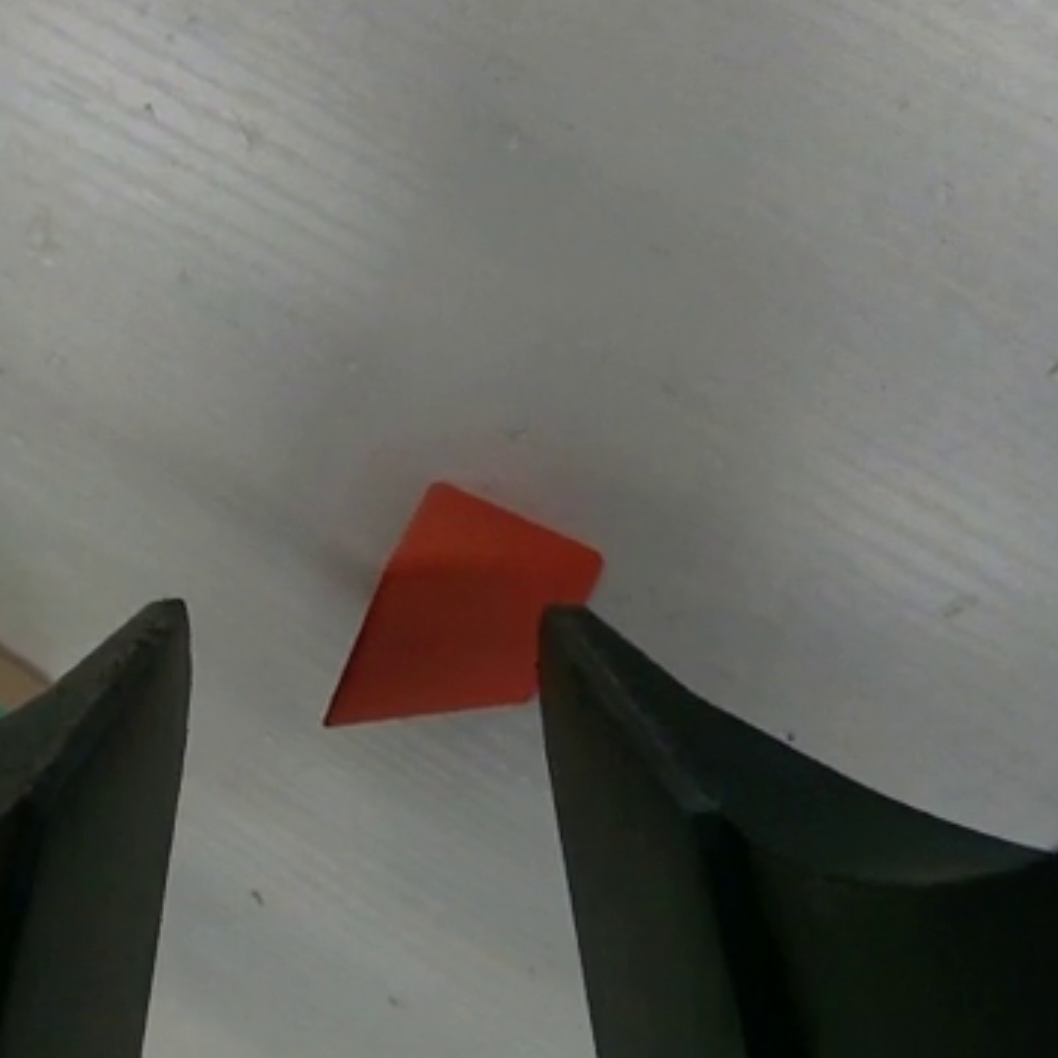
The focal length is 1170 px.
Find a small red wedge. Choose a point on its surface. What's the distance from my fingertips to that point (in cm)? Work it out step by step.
Where the fingertips would meet: at (377, 603), depth ≈ 14.9 cm
Small red wedge: at (451, 614), depth ≈ 16.2 cm
Ahead = object depth − fingertip depth = 16.2 − 14.9 = 1.3 cm
Right of the fingertips ≈ 1.0 cm
Down from the fingertips ≈ 0.3 cm
Distance = √(ahead² + right² + down²) = √(1.3² + 1.0² + 0.3²) = 1.7 cm
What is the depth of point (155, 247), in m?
0.171
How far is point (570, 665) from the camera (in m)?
0.125
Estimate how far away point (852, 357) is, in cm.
15.0
